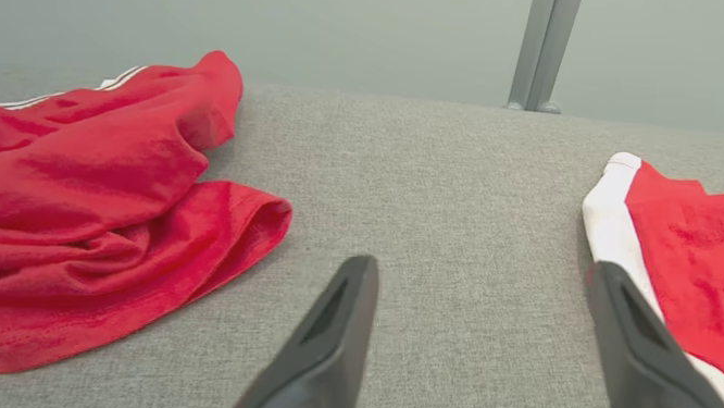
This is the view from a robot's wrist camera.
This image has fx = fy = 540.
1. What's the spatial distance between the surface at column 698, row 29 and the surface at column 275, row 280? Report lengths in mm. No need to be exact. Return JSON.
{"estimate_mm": 753}
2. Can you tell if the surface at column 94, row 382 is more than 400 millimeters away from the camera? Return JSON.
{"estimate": false}
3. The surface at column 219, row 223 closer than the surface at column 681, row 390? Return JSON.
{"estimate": false}
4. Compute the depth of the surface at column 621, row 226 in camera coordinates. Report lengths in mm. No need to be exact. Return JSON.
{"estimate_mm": 265}
